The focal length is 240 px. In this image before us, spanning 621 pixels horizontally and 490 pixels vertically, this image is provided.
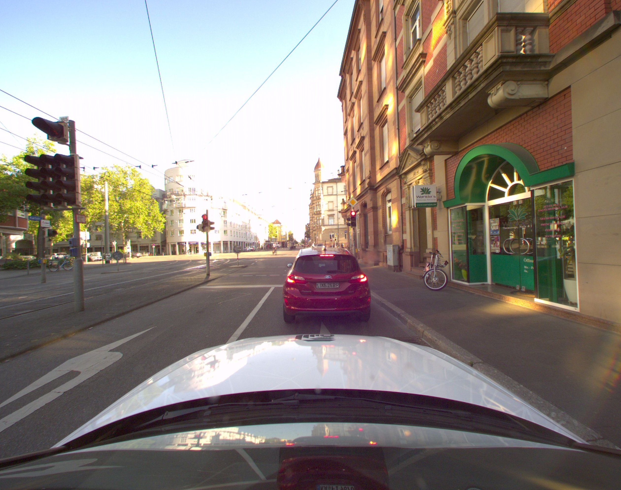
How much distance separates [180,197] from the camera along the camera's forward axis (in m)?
62.1

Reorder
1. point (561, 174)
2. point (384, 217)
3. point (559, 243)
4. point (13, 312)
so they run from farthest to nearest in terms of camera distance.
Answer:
1. point (384, 217)
2. point (13, 312)
3. point (559, 243)
4. point (561, 174)

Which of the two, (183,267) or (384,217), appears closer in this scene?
(384,217)

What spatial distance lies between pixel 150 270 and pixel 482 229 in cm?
1865

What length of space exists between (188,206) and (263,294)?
208ft

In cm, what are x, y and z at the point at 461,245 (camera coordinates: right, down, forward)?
(465, 2, 735)

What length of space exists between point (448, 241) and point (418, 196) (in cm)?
167

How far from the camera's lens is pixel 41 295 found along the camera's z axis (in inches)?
310

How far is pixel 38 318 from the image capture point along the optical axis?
196 inches

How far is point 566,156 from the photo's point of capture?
4039 millimetres

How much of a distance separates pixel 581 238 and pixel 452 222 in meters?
3.56

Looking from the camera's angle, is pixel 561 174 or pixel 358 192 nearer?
pixel 561 174

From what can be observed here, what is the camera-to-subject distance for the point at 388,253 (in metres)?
11.7

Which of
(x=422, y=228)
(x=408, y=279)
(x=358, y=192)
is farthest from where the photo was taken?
(x=358, y=192)

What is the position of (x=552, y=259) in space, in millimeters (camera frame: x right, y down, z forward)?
(4954, 284, 4872)

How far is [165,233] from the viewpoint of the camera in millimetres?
72060

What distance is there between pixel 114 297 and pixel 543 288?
34.7 ft

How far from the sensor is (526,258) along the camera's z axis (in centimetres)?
535

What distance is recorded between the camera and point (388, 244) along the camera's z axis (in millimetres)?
13222

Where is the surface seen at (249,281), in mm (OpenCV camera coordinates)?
(-2649, 1538, 10268)

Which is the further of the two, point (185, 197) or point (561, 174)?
point (185, 197)

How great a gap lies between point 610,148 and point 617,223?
3.54 ft

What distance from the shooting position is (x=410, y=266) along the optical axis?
398 inches
